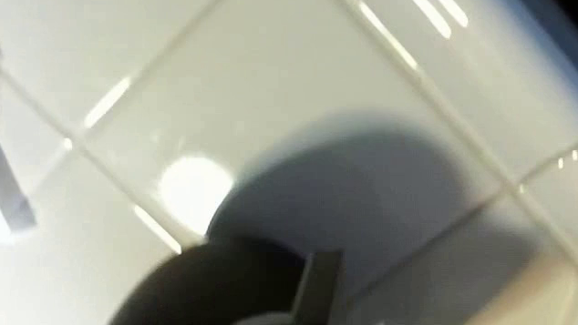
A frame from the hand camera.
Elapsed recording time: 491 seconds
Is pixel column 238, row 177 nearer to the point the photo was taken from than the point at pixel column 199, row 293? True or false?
false
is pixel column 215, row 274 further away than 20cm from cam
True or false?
true
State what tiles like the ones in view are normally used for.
Covering floors or walls
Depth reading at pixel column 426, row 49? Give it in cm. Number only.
28.8
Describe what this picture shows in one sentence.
A blurry close-up of glossy pale tiles with a bright reflection, a rounded dark shadow and a dark object at the bottom edge.
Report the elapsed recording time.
491 seconds
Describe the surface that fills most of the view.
It is a shiny, pale tiled surface with straight grout lines.
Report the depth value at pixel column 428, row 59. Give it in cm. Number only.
29.0
